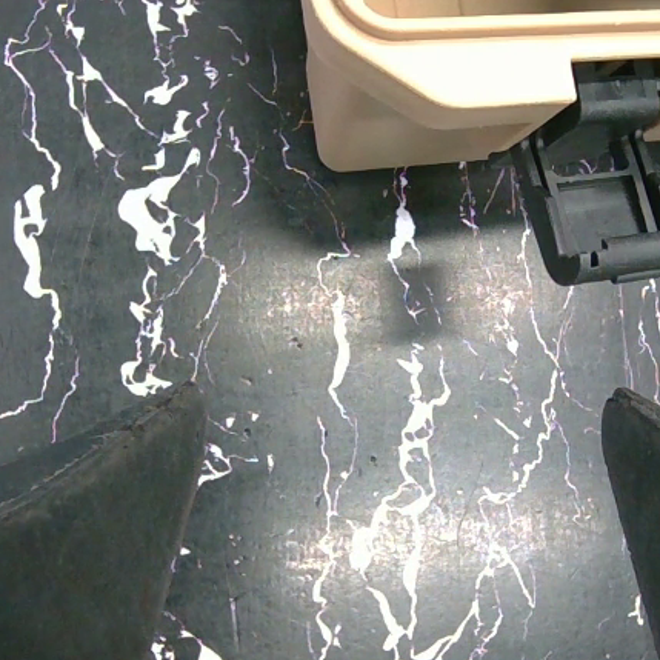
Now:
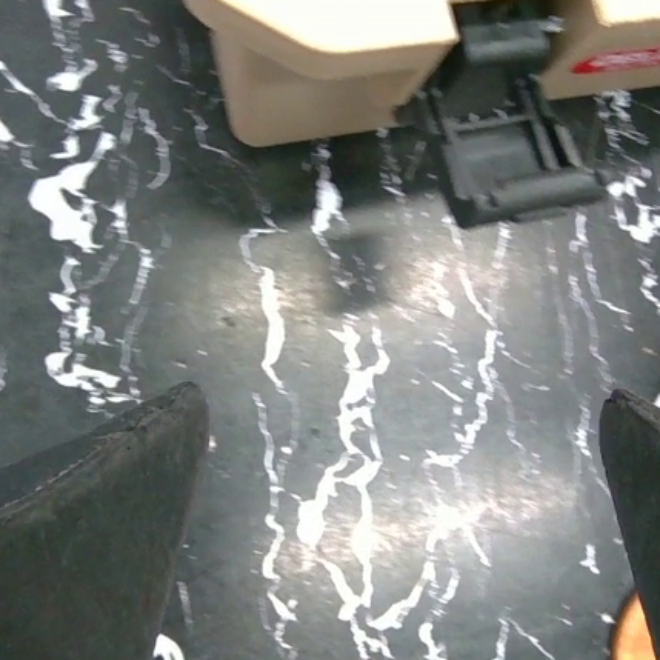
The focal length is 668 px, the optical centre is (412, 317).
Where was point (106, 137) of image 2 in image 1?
[193, 152]
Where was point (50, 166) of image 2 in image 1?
[138, 178]
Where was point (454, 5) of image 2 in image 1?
[575, 63]
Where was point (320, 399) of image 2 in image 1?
[381, 426]
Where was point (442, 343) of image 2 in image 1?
[505, 380]
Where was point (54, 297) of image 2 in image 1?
[133, 306]
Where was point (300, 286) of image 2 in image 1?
[370, 313]
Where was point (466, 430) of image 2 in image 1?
[524, 469]
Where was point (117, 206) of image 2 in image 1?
[200, 221]
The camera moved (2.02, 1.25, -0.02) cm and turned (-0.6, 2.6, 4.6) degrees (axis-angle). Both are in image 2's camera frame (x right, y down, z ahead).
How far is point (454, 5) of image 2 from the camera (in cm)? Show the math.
Same point in image 1: (575, 63)
Lens distortion: small
Corrected for the turn = (575, 63) rotated by (0.6, -2.6, -4.6) degrees = (523, 46)
Parallax in x = 523 - 454 = 69 px
Pixels from centre = 523 - 412 = 111 px
Depth = (focal length * move right - pixels from centre * move ahead) / parallax = (668 * 2.02 - 111 * (-0.02)) / 69 = (1349.36 - (-2.22)) / 69 = 1351.58 / 69 = 19.6 cm
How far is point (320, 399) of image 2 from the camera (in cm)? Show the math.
Same point in image 1: (381, 426)
Lens distortion: small
Corrected for the turn = (381, 426) rotated by (0.6, -2.6, -4.6) degrees = (359, 422)
Parallax in x = 359 - 320 = 39 px
Pixels from centre = 359 - 412 = -53 px
Depth = (focal length * move right - pixels from centre * move ahead) / parallax = (668 * 2.02 - (-53) * (-0.02)) / 39 = (1349.36 - 1.06) / 39 = 1348.3 / 39 = 34.6 cm
